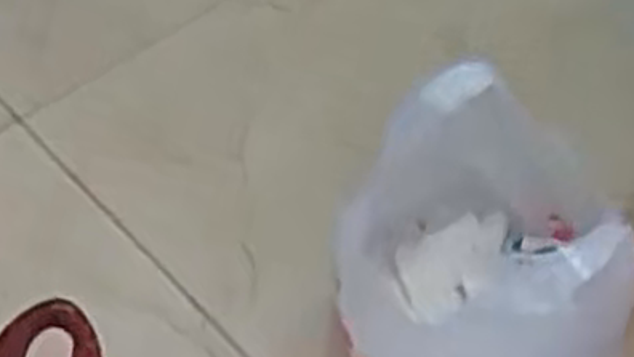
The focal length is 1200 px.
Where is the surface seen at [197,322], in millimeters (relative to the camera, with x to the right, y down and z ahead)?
(-128, 155, 1286)

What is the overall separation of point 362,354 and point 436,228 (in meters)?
0.210

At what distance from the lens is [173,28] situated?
5.576ft

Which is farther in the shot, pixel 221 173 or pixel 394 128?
pixel 221 173

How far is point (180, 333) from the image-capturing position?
1.279m

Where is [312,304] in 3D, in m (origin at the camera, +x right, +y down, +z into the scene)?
(-0.004, 0.135, 1.275)

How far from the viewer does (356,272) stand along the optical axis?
3.620 ft

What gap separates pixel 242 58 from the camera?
1.651 metres

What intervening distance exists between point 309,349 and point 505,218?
0.827 feet

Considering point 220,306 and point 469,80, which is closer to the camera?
point 469,80

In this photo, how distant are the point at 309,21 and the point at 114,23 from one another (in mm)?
300

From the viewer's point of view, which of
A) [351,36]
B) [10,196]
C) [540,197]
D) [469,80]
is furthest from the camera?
[351,36]

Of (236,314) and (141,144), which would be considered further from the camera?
(141,144)

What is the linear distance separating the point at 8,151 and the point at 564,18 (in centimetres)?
85.3

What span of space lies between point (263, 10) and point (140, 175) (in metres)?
0.319

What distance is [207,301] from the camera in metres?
1.300

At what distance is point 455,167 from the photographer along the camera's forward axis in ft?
3.832

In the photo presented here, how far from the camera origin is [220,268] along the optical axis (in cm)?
132.4

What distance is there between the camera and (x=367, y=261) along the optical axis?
1097mm

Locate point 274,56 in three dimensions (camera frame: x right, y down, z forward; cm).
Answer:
(-5.8, -16.7, 164.4)

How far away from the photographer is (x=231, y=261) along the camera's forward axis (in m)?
1.326

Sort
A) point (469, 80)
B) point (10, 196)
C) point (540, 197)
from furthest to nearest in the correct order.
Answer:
1. point (10, 196)
2. point (540, 197)
3. point (469, 80)

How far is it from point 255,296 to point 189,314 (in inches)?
2.89
